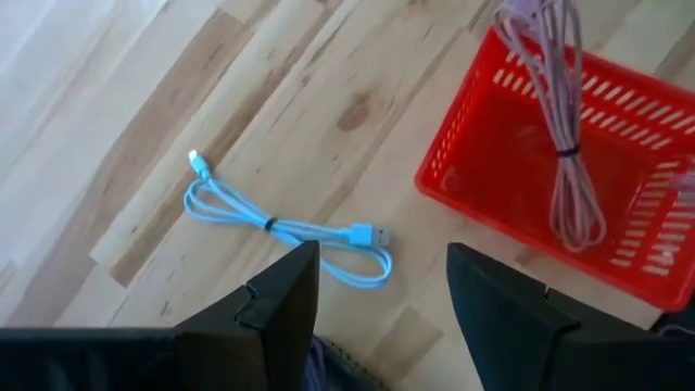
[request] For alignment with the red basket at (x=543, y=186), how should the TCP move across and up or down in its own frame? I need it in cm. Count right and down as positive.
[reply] [12.9, 2.2]
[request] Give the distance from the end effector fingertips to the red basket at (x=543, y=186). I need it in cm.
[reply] 19.4
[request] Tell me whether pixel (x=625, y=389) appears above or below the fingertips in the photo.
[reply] below
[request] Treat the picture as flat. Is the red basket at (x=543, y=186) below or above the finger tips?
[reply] above
